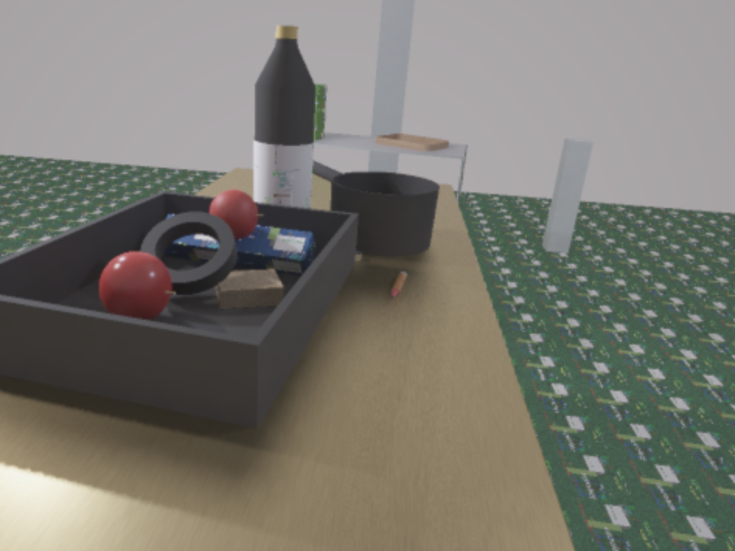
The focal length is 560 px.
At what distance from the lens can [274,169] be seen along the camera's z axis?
80.5 centimetres

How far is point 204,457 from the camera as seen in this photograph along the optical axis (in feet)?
1.330

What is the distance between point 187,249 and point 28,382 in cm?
30.9

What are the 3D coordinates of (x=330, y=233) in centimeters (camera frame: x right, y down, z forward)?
(-5.3, -5.9, 79.3)

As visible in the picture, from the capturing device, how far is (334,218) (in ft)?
2.572

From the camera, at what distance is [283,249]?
723mm

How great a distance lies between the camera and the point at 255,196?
0.841m

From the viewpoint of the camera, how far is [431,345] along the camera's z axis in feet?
1.976

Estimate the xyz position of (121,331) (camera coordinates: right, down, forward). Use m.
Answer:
(-0.195, 0.044, 0.434)

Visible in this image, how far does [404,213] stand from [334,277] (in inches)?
8.09

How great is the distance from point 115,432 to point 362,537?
0.679 ft

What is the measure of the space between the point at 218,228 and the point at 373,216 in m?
0.255

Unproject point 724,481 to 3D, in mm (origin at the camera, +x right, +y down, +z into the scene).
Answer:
(1047, 608, 1762)

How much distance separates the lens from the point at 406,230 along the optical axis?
2.779 ft

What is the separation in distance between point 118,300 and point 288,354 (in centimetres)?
18.4

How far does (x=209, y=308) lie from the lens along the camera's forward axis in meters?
0.631

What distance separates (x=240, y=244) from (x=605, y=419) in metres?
1.690

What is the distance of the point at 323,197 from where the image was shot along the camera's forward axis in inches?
45.99
